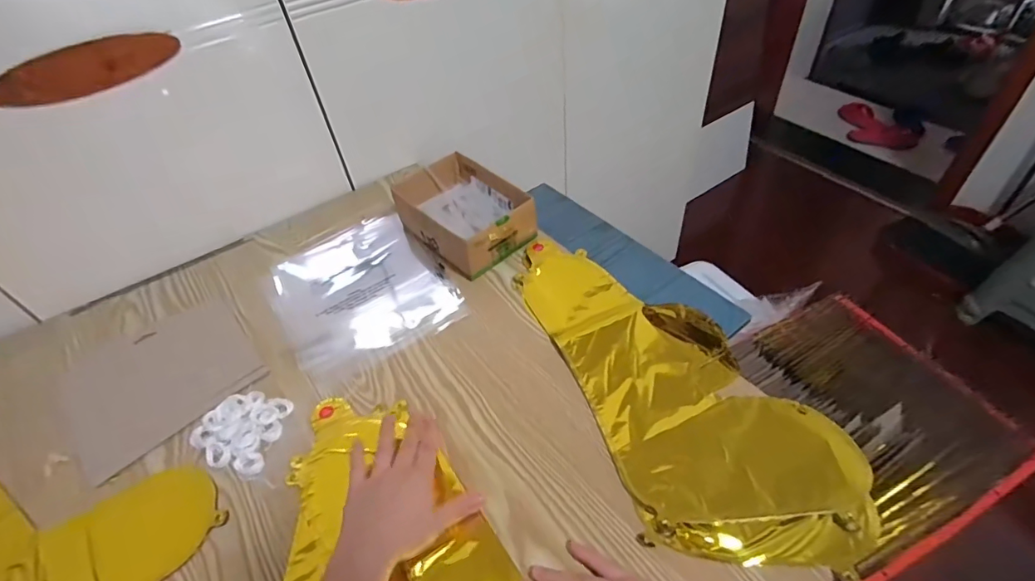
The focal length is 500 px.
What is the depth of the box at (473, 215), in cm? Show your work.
Opposite edges: (416, 172), (516, 251)
Real size ≈ 18.3 cm
Size in pixels = √((516 − 416)² + (251 − 172)²) = 127 px
Depth = focal length × real size ÷ size in pixels = 500 × 18.3 ÷ 127 = 72.0 cm
